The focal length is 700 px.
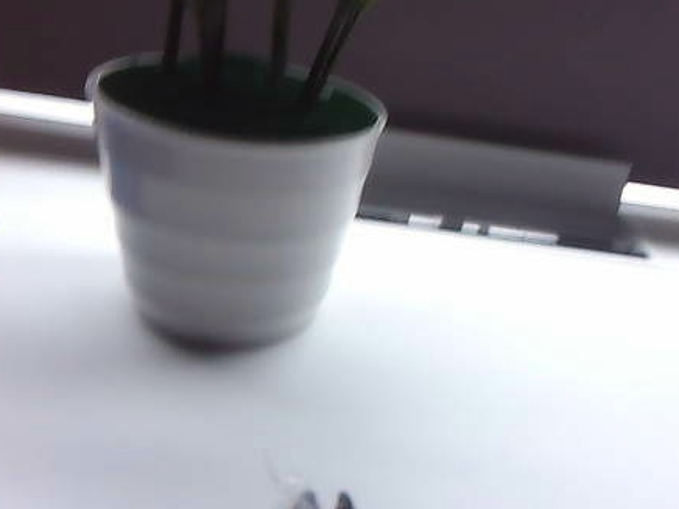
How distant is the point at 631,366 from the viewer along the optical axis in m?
0.441

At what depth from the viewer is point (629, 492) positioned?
0.342 m

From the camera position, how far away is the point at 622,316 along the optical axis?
1.628 feet

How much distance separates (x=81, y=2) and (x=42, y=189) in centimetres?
18.7

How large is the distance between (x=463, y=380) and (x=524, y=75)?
0.355m

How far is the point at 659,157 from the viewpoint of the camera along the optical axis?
2.250 feet

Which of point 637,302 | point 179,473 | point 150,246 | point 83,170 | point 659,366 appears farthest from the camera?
point 83,170

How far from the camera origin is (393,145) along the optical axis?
636 millimetres

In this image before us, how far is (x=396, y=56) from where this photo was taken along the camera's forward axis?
641 millimetres

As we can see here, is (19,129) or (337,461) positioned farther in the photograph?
(19,129)

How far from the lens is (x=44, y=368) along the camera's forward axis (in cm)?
37.6

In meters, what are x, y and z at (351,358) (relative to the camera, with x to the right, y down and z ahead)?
(0.007, 0.061, 0.414)

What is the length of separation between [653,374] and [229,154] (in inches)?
11.68

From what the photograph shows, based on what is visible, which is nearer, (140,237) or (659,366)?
(140,237)

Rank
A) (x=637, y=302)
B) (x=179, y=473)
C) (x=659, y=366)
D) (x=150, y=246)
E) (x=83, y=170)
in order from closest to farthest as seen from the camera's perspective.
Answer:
1. (x=179, y=473)
2. (x=150, y=246)
3. (x=659, y=366)
4. (x=637, y=302)
5. (x=83, y=170)

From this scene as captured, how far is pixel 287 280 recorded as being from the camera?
389 mm

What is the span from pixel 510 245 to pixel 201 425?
324 millimetres

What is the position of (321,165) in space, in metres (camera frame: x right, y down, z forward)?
(-0.009, -0.044, 0.349)

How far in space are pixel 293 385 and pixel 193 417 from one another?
0.186ft

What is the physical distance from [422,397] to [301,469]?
0.087m

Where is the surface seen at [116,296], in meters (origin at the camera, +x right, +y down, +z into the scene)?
(-0.135, 0.025, 0.444)

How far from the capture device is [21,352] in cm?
38.6
